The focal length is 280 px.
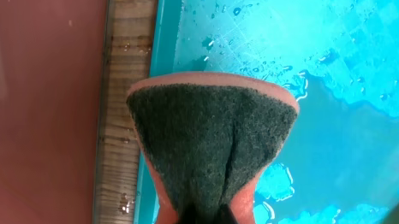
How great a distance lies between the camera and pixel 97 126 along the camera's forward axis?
0.205 metres

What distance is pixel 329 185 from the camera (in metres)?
0.225

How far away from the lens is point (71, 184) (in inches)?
8.43

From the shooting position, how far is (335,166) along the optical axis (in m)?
0.221

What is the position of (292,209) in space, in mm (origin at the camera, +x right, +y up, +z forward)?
(78, -82, 228)

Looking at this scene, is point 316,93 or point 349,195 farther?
point 349,195

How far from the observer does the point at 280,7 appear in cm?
19.2

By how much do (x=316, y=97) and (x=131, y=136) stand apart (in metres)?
0.142

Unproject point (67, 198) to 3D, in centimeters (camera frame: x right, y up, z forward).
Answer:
(-10.3, -6.8, 21.7)

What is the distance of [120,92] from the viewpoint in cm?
20.2

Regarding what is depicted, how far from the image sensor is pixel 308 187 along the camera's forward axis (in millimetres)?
224

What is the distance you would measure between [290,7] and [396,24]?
8.0 centimetres

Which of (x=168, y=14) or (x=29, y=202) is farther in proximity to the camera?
(x=29, y=202)

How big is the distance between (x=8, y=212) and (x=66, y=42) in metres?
0.142

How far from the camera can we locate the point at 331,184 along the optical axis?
225 millimetres

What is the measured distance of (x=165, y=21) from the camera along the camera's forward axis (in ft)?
0.612

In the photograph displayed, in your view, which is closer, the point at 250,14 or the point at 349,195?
the point at 250,14

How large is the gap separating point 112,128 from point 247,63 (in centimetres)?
11.0

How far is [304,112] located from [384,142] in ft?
0.245

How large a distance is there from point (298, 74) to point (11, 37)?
0.199m

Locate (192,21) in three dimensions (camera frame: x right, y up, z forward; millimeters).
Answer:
(-5, 62, 192)
